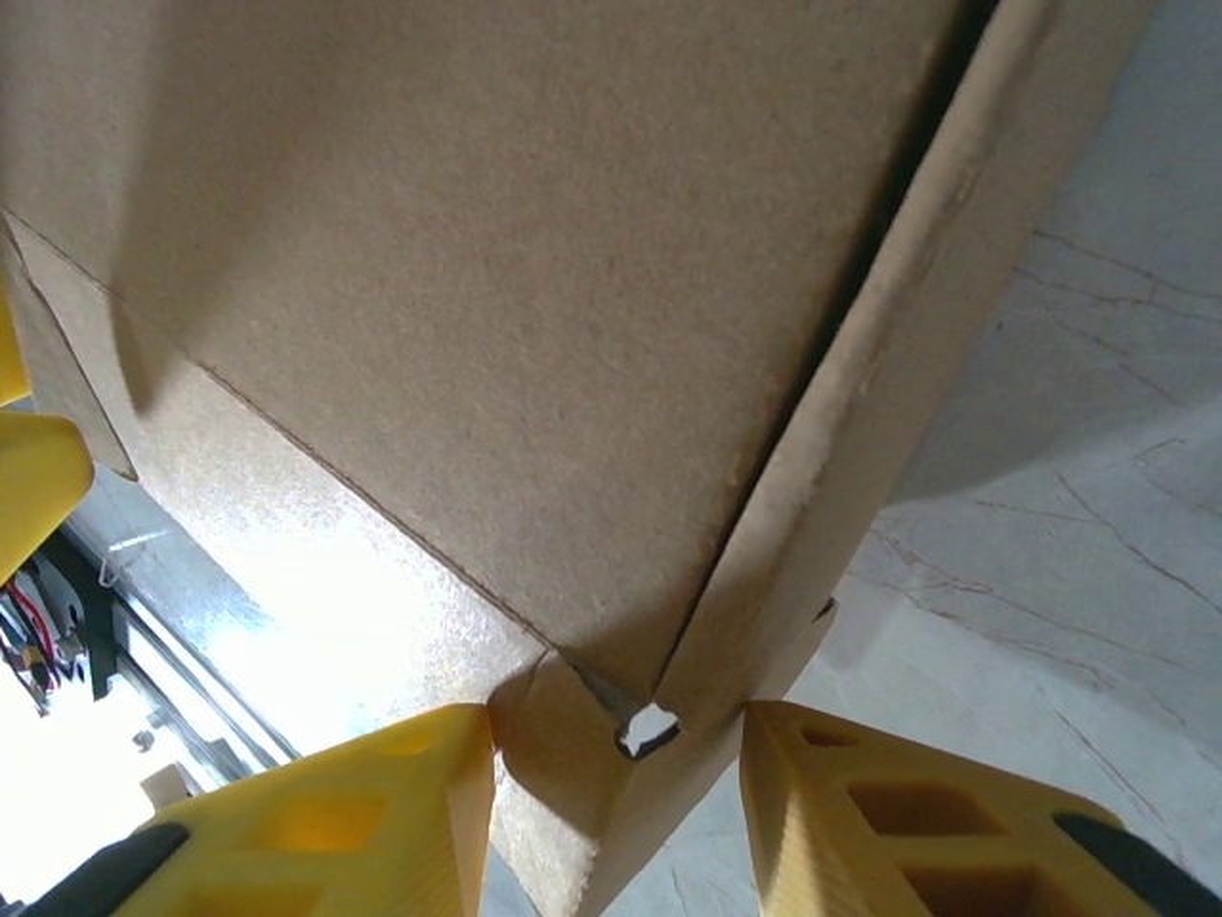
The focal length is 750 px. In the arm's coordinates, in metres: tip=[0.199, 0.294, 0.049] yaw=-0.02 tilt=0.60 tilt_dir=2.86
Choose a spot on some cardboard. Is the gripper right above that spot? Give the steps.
Cardboard: pixel (451, 304)
Going straight down, the gripper lands at: (614, 744)
Gap right in the image ≈ -0.010 m
Gap up in the image ≈ 0.054 m
Image right, in the arm's axes = (cos(yaw), sin(yaw)) = (cos(-0.02), sin(-0.02)) = (1.000, -0.020)
Image up, in the arm's axes = (-sin(yaw), cos(yaw)) = (0.020, 1.000)
Move = gap right × image right + gap up × image up = -0.010 × (1.000, -0.020) + 0.054 × (0.020, 1.000) = (-0.009, 0.054) m
Goal = tip + move = (0.199, 0.294) + (-0.009, 0.054) = (0.190, 0.348) m
Length of the move = √((-0.009)² + 0.054²) = 0.055 m
Lined up (within 0.02 m)? 0.055 ≥ 0.02, so no
